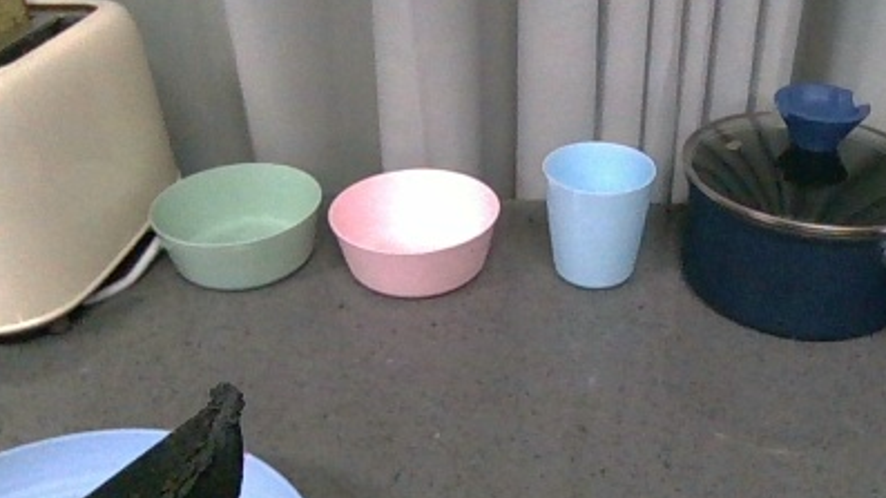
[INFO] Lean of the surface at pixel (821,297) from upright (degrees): 6
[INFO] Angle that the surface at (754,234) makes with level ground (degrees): 82
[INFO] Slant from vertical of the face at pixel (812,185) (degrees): 86
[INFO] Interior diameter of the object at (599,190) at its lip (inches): 2.6
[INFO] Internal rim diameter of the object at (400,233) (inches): 4.4
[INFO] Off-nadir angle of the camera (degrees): 59
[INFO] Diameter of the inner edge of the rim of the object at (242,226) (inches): 4.5
